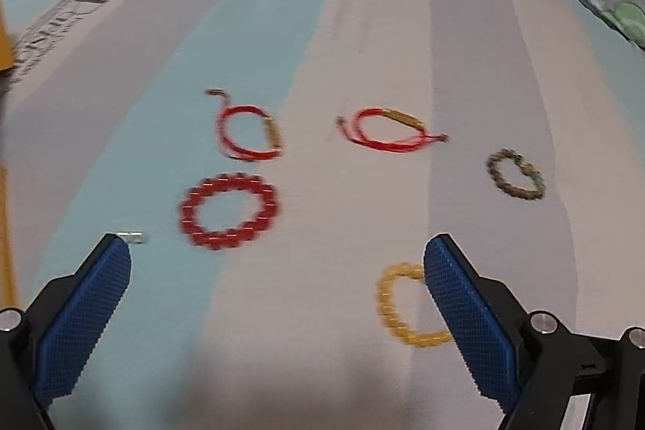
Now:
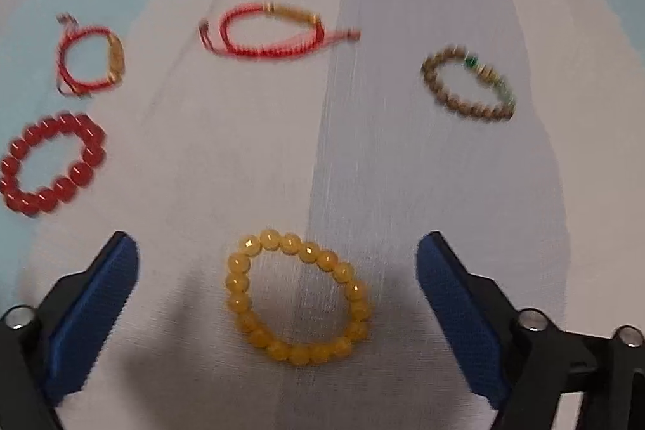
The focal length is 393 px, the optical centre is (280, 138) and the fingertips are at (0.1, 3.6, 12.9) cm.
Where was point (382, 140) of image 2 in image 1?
[465, 211]
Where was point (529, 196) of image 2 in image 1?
[553, 250]
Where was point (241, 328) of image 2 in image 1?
[388, 324]
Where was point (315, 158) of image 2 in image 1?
[427, 220]
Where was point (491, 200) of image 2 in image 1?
[529, 252]
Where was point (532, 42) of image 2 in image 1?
[557, 144]
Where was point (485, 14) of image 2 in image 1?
[526, 114]
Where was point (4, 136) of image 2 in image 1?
[179, 183]
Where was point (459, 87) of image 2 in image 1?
[510, 176]
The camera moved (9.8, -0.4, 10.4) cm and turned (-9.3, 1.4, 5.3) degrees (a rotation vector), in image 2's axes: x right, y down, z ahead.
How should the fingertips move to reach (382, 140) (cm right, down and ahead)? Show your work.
Match in image 1: (465, 211)
Lens distortion: too large to triangulate
Estimated depth ≈ 21.1 cm
Right of the camera = (x - centre x) · depth / focal length = (382 - 280) · 21.1 / 393 = 5.5 cm
Down from the camera = (y - centre y) · depth / focal length = (140 - 138) · 21.1 / 393 = 0.1 cm
Offset = (right, down, depth) - fingertips = (5.5, 0.1, 21.1) - (0.1, 3.6, 12.9) = (5.4, -3.5, 8.2) cm
Would the fingertips close on that exact spot? no
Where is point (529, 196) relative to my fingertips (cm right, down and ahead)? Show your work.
Match in image 1: (553, 250)
Lens distortion: too large to triangulate
Estimated depth ≈ 18.9 cm
Right of the camera ≈ 14.2 cm
Down from the camera ≈ 3.3 cm
Offset = (right, down, depth) - fingertips = (14.2, 3.3, 18.9) - (0.1, 3.6, 12.9) = (14.1, -0.3, 6.0) cm
Would the fingertips close on that exact spot? no
